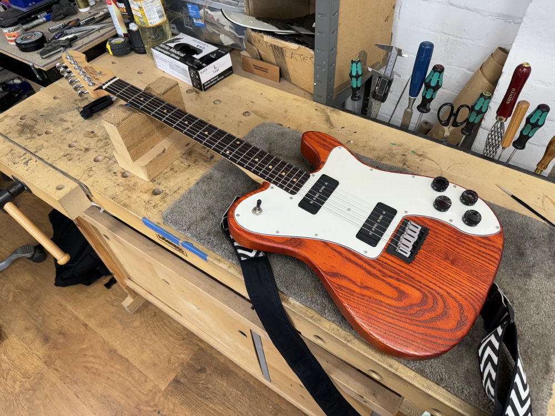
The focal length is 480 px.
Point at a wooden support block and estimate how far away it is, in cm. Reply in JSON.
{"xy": [147, 134], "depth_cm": 97.2}
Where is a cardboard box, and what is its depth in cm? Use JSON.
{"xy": [193, 61], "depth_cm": 117.7}
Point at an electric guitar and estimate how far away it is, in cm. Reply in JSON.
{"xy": [352, 228], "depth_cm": 81.7}
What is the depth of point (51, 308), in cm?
155.7
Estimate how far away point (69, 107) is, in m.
1.171
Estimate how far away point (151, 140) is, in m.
0.983
